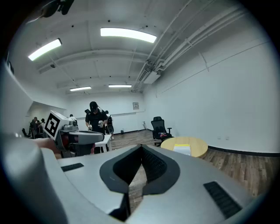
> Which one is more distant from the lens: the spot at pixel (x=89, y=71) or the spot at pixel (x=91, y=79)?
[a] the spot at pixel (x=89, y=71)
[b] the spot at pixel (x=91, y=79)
b
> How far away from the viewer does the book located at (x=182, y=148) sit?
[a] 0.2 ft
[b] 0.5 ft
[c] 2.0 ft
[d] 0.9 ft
c
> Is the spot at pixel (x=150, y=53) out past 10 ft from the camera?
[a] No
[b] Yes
a
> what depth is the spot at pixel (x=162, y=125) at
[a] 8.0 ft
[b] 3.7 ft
a
